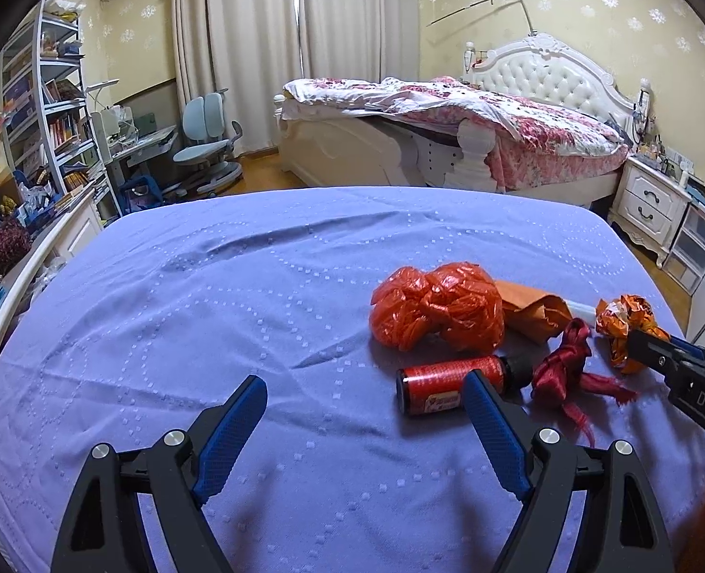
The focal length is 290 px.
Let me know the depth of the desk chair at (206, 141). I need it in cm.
~196.2 centimeters.
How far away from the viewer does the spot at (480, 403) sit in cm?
~9.0 centimeters.
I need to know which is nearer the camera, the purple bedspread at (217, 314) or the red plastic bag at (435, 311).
The red plastic bag.
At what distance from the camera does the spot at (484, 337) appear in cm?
~13.3 centimeters.
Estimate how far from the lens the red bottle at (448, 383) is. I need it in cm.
~12.3 centimeters.
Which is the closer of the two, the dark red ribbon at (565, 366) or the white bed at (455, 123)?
The dark red ribbon.
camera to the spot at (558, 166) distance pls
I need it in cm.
~80.3 centimeters.
